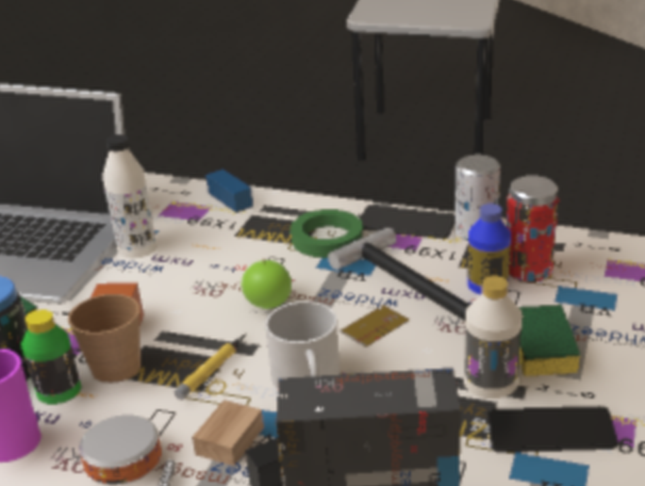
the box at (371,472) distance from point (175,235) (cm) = 76
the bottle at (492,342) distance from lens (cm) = 115
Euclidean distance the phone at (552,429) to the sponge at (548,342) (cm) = 14
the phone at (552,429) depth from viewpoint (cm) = 113
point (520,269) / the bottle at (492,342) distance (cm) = 27
